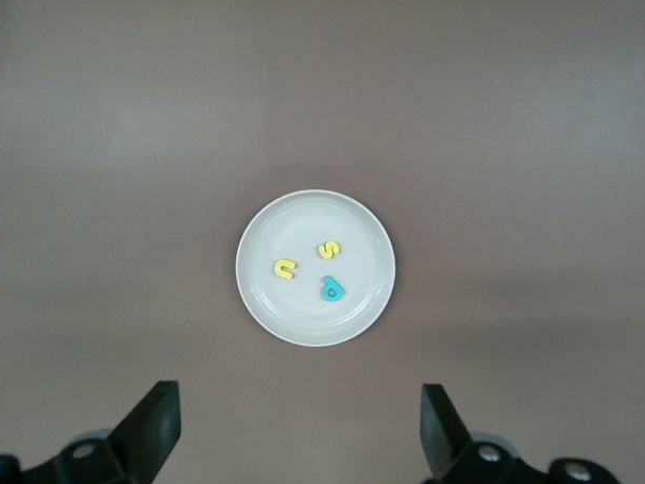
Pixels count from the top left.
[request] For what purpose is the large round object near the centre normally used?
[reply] Serving or holding food.
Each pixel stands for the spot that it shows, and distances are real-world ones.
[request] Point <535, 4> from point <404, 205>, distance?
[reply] 0.284 m
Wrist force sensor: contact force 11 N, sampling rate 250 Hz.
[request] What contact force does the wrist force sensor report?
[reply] The reported contact force is 11 N.
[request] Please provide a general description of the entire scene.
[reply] A round, whitish plate rests on a plain greyish-brown surface, viewed from above. Two yellow pieces and one blue piece, all resembling letters or digits, lie on the plate. Two dark gripper fingers extend into view from the lower corners.
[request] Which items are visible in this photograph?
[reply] A plate, three small letter-like pieces, two gripper fingers.
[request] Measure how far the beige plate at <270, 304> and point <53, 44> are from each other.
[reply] 0.422 m
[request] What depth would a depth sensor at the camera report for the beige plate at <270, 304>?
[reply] 0.536 m
